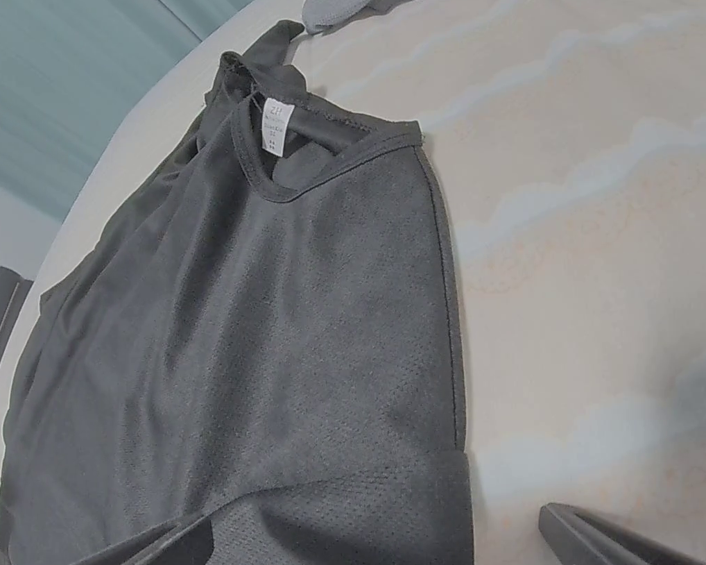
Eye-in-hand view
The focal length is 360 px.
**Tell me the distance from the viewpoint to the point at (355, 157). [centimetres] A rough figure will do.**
I'd estimate 17 centimetres.

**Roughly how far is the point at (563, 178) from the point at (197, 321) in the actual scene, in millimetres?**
That's roughly 179 millimetres.

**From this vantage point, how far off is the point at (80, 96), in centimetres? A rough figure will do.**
I'd estimate 147 centimetres.

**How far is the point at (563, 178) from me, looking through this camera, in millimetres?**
Approximately 115 millimetres.

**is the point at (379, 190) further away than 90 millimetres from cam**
Yes.

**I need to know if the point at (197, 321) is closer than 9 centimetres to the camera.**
No.

